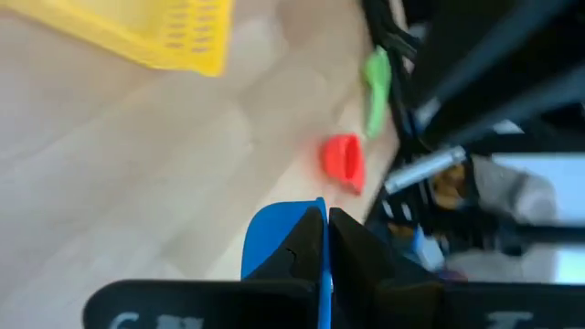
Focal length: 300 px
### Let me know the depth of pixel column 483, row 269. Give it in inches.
43.3 inches

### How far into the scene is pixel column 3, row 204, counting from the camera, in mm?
147 millimeters

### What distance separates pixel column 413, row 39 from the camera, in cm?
46.1 centimeters

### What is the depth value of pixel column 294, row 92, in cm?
32.8 centimeters

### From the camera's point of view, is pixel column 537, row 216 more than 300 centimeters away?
no

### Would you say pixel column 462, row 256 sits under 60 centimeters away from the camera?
no

